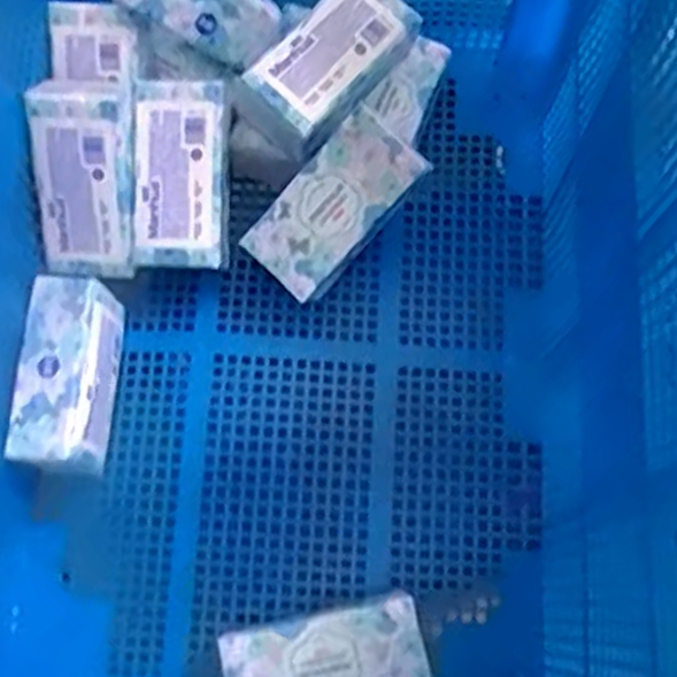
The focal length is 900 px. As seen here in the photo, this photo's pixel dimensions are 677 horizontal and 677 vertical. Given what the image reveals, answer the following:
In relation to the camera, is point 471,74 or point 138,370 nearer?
point 138,370

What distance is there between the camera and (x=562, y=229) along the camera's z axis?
3.030ft

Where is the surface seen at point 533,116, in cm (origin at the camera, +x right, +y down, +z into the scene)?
(20.7, -23.5, 96.8)

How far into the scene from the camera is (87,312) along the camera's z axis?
827mm

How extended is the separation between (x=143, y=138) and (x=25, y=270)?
165 mm

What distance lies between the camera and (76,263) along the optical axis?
87.1cm

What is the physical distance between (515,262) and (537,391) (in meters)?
0.14

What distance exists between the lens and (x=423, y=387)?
2.944 ft

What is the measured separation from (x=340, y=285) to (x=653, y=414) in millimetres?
404

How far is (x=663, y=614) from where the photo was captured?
0.54 meters

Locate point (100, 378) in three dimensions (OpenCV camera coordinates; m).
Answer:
(-0.224, 0.038, 0.840)

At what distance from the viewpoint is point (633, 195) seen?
65.5cm

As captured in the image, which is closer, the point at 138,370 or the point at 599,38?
the point at 599,38

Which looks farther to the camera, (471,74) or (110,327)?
(471,74)

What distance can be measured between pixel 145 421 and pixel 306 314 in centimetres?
19.2

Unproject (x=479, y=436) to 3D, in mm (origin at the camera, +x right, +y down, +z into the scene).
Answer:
(140, 97, 886)

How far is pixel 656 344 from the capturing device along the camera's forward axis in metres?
0.58

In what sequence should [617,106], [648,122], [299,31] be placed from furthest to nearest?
1. [299,31]
2. [617,106]
3. [648,122]

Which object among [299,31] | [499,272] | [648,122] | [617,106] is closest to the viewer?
[648,122]

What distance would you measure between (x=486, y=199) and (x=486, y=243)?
0.156 ft

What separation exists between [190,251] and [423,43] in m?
0.32

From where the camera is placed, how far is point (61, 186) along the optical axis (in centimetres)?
83.4

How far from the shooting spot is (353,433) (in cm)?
87.8
